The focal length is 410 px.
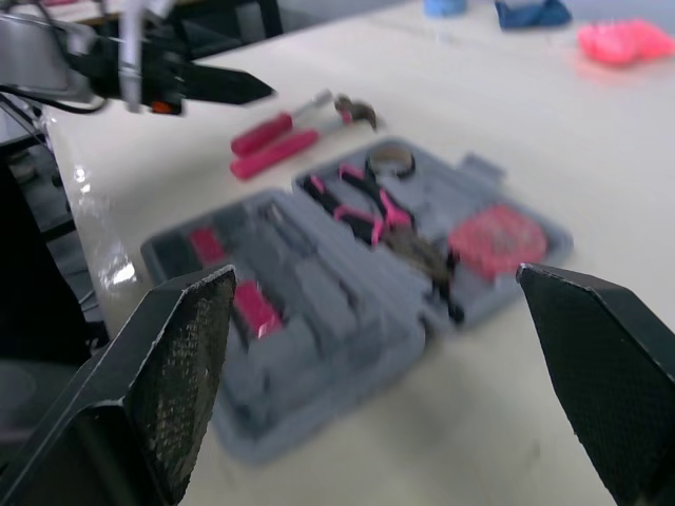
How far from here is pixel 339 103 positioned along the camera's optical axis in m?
0.464

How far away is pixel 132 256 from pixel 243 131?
21.0 centimetres

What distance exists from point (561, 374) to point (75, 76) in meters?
0.372

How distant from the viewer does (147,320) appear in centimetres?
6.6

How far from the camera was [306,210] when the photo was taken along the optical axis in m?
0.316

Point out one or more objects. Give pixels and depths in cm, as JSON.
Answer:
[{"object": "case", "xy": [348, 295], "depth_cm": 25.7}]

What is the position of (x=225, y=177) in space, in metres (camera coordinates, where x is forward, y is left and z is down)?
(0.402, 0.112, -0.075)

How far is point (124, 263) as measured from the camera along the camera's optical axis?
12.72 inches

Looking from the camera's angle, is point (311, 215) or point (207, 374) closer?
point (207, 374)

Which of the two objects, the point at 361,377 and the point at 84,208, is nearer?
the point at 361,377

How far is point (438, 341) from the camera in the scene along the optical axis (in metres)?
0.235

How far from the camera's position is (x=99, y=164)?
0.456 metres

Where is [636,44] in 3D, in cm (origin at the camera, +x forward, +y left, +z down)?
(47.5, -34.5, -24.4)

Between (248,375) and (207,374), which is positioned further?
(248,375)

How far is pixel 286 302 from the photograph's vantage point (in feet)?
0.856

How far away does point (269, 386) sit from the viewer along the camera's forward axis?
220 mm

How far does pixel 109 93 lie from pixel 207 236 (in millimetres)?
146

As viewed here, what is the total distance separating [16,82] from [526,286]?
0.373 meters
